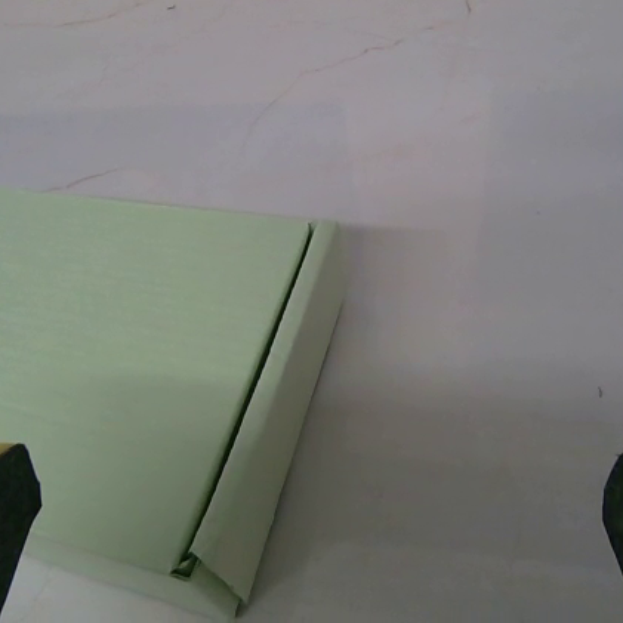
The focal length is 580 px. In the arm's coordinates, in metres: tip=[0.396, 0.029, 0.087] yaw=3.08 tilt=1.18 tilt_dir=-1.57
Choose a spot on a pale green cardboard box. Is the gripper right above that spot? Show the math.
Pale green cardboard box: at (133, 341)
Where the gripper would land: (358, 583)
Offset right in the picture ≈ -0.055 m
Offset up in the picture ≈ 0.053 m
Picture right, in the arm's axes = (cos(yaw), sin(yaw)) = (cos(3.08), sin(3.08)) = (-0.998, 0.062)
Picture up, in the arm's axes = (-sin(yaw), cos(yaw)) = (-0.062, -0.998)
Move = offset right × picture right + offset up × picture up = -0.055 × (-0.998, 0.062) + 0.053 × (-0.062, -0.998) = (0.052, -0.056) m
Target = tip + move = (0.396, 0.029) + (0.052, -0.056) = (0.448, -0.027) m
Length of the move = √(0.052² + (-0.056)²) = 0.076 m
Lined up (within 0.02 m)? 0.076 ≥ 0.02, so no
